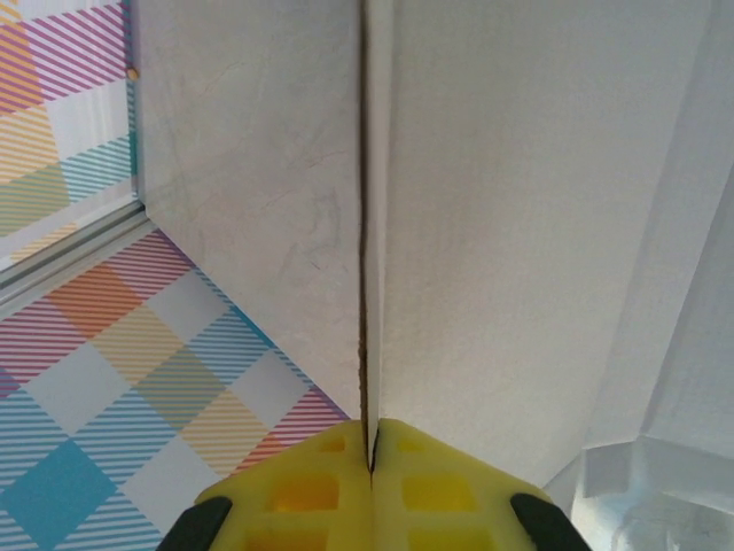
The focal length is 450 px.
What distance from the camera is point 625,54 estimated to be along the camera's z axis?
0.401 feet

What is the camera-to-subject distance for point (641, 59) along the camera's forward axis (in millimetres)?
125

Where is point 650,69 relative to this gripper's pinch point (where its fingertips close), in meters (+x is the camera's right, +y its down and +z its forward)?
(0.081, -0.094, 0.034)

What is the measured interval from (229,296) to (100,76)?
306mm

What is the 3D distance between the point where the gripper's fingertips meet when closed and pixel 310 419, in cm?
60.8

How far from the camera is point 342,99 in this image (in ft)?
1.030

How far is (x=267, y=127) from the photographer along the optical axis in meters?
0.379

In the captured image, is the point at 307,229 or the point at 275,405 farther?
the point at 275,405

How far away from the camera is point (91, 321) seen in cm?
61.5

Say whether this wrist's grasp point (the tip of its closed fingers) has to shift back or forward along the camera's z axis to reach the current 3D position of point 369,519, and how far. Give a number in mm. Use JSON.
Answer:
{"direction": "back", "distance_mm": 34}

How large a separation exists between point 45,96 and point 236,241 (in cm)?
23.0

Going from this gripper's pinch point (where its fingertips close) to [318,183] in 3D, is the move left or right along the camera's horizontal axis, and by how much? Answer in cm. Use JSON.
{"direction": "left", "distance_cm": 3.8}

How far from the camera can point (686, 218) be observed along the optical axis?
15.2 centimetres

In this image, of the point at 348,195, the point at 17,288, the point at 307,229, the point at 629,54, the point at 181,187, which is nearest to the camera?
the point at 629,54

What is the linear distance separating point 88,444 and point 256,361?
9.19 inches

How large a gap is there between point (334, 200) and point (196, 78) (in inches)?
6.61

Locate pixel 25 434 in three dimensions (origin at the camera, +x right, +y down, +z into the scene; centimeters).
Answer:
(-40.1, 18.8, 53.3)

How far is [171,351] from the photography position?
0.639 m

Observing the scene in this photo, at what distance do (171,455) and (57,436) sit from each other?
13.4 centimetres

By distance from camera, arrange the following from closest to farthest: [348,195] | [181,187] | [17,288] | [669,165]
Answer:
[669,165] → [348,195] → [181,187] → [17,288]

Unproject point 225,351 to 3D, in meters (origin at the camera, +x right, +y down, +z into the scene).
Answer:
(-0.202, 0.111, 0.668)

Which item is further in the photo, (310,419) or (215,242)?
(310,419)

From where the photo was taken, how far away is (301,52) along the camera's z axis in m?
0.312

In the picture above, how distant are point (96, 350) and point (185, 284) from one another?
0.151m

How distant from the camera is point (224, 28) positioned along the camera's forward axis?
0.342 meters

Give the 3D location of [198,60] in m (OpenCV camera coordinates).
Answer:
(-0.139, -0.185, 0.383)

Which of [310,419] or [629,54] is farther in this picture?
[310,419]
